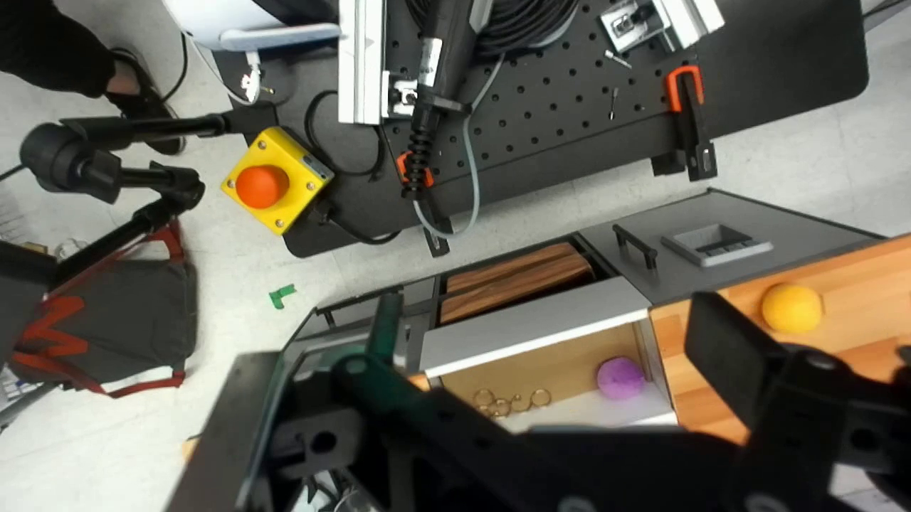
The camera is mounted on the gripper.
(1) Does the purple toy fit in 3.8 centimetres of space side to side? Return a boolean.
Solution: False
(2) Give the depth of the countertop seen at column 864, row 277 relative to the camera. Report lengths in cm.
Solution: 69 centimetres
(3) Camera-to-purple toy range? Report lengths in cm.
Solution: 82 centimetres
